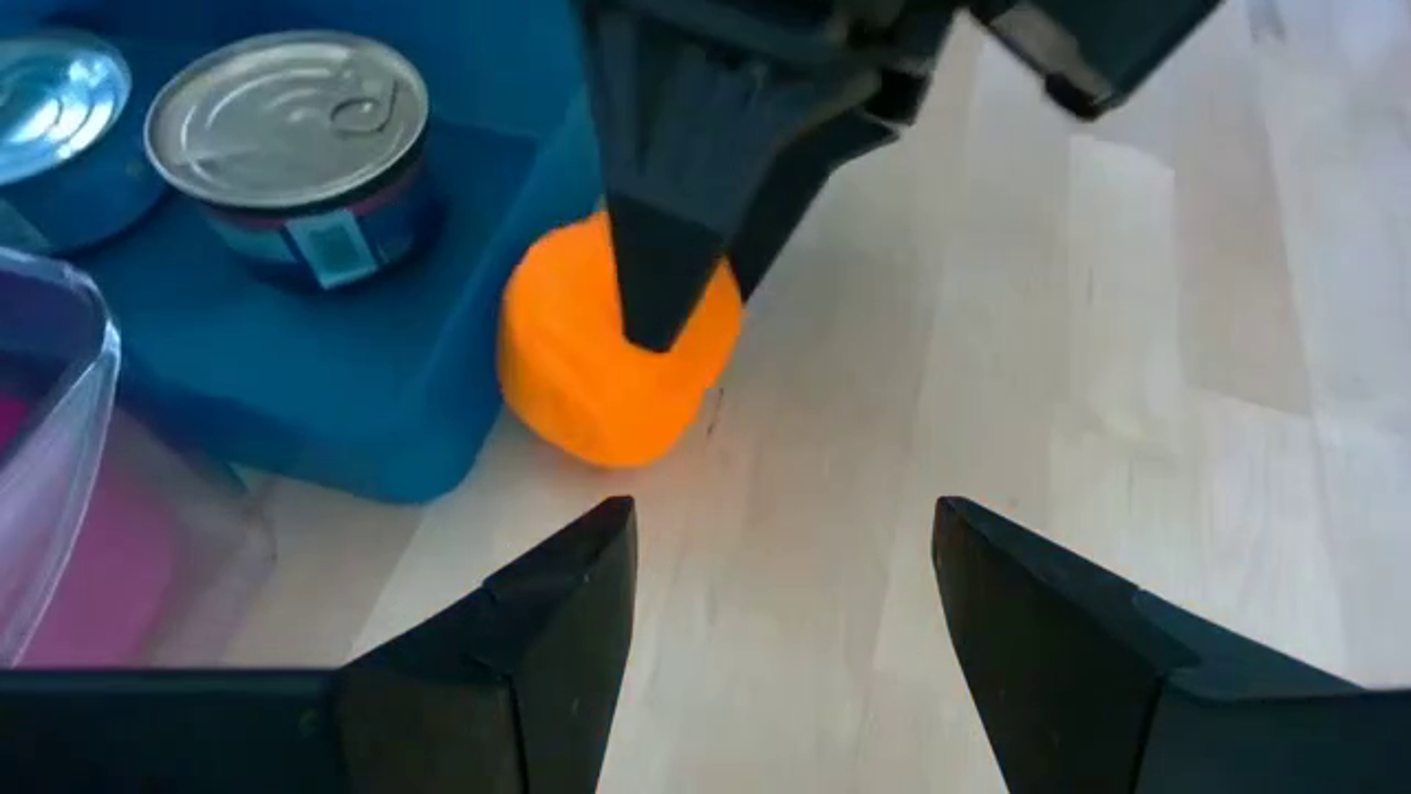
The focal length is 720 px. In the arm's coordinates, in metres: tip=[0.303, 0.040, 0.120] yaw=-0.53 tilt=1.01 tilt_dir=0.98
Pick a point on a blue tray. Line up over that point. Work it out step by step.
Blue tray: at (334, 376)
Going straight down, the gripper lands at: (713, 710)
Offset right in the image ≈ -0.129 m
Offset up in the image ≈ 0.101 m
Image right, in the arm's axes = (cos(yaw), sin(yaw)) = (cos(-0.53), sin(-0.53)) = (0.863, -0.506)
Image up, in the arm's axes = (-sin(yaw), cos(yaw)) = (0.506, 0.863)
Move = offset right × image right + offset up × image up = -0.129 × (0.863, -0.506) + 0.101 × (0.506, 0.863) = (-0.060, 0.152) m
New position = tip + move = (0.303, 0.040) + (-0.060, 0.152) = (0.243, 0.192) m
Length of the move = √((-0.060)² + 0.152²) = 0.163 m
Lined up before the move (within 0.02 m)? 0.163 ≥ 0.02, so no
